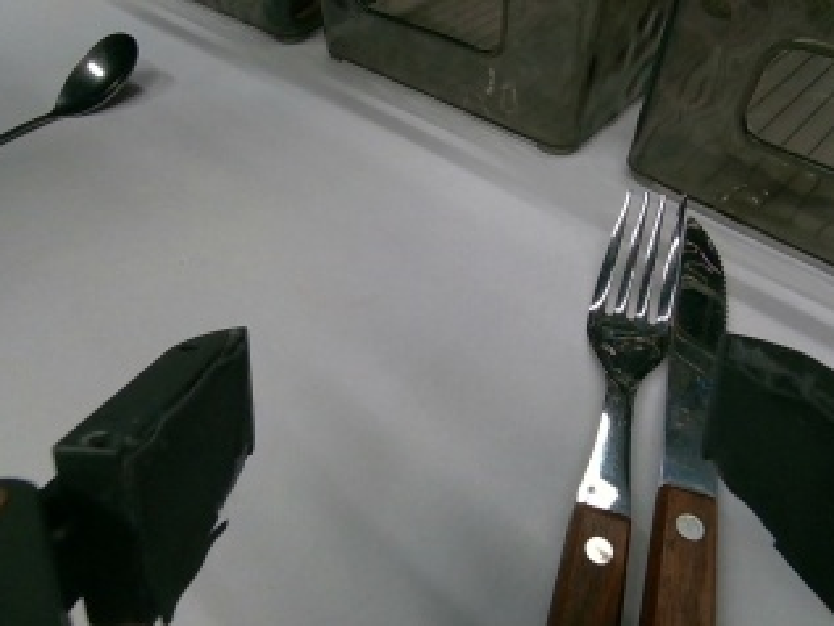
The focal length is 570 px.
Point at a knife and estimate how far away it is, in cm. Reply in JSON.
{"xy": [677, 598], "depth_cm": 11.7}
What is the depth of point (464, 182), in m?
0.22
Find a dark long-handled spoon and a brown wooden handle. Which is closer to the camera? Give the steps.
Dark long-handled spoon: at (98, 80), depth ≈ 26.9 cm
Brown wooden handle: at (593, 595), depth ≈ 11.9 cm
Comparison: 11.9 < 26.9
Closer: brown wooden handle
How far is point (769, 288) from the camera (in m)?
0.18
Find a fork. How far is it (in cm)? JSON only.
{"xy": [627, 319], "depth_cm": 17.3}
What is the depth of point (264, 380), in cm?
16.8
